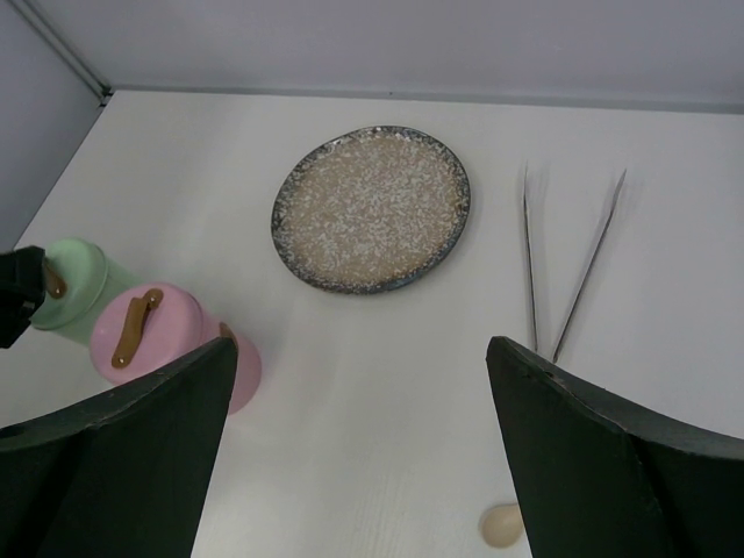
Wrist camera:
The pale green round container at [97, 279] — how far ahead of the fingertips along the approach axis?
24 centimetres

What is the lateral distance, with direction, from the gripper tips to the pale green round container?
29 centimetres left

